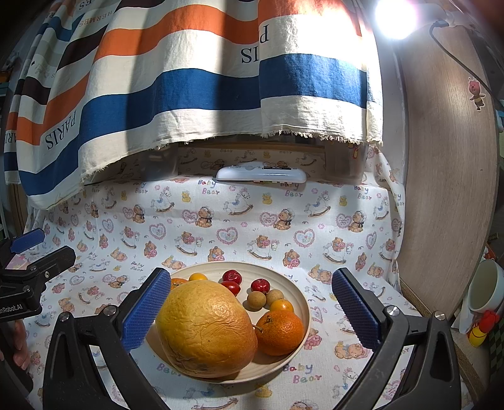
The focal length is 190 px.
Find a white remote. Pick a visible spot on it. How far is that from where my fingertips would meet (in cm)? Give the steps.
Where the fingertips would meet: at (253, 266), depth ≈ 12.9 cm
White remote: at (261, 172), depth ≈ 28.6 cm
Forward = object depth - fingertip depth = 28.6 - 12.9 = 15.7 cm
Right of the fingertips ≈ 1.4 cm
Down from the fingertips ≈ -9.6 cm
Distance = √(forward² + right² + down²) = √(15.7² + 1.4² + (-9.6)²) = 18.5 cm
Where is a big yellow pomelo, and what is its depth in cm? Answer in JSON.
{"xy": [206, 330], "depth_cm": 10.6}
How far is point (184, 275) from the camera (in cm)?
25.6
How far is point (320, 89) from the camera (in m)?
0.20
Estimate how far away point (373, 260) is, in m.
0.31
